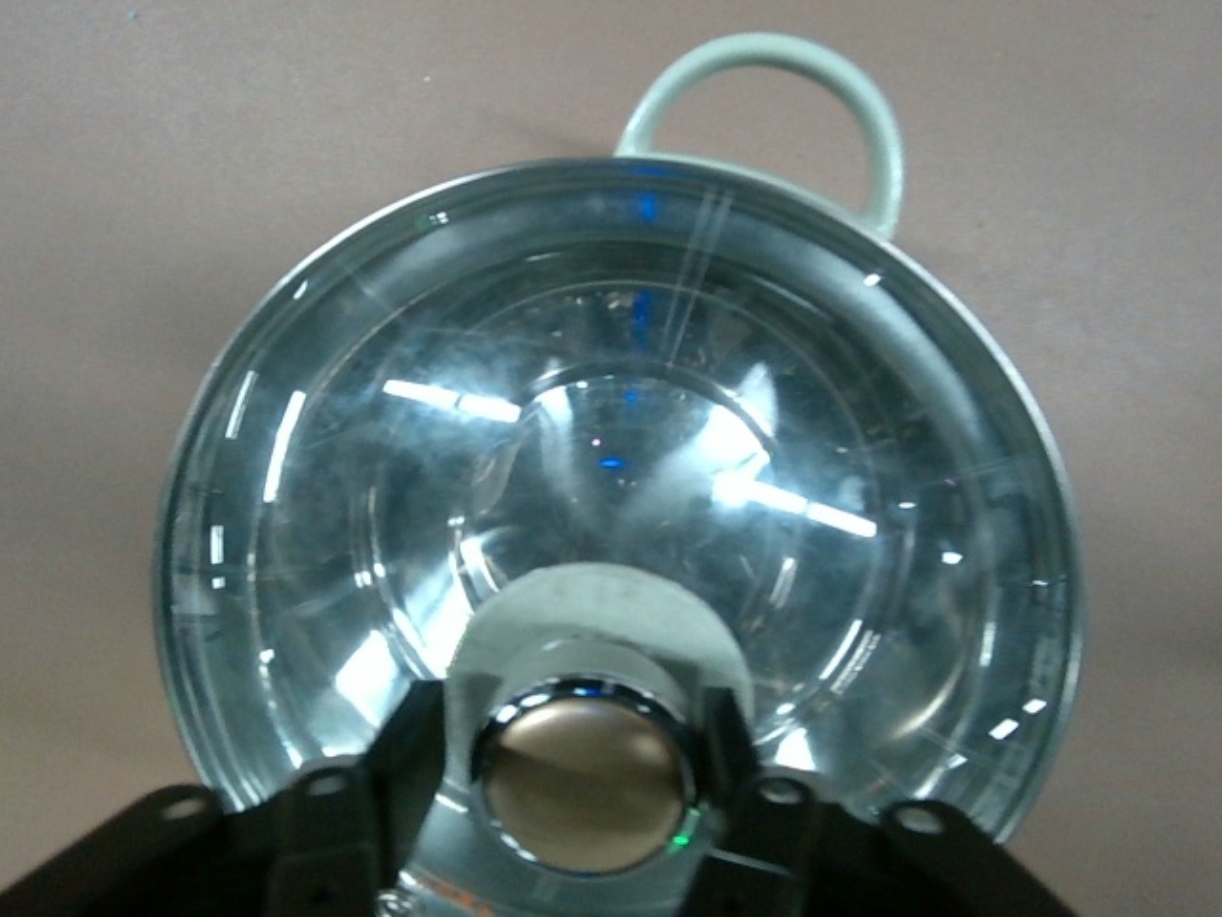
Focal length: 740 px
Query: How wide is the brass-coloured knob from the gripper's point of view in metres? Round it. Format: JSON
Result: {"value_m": 0.04}
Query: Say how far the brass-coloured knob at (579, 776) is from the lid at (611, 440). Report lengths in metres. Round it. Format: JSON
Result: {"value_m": 0.10}
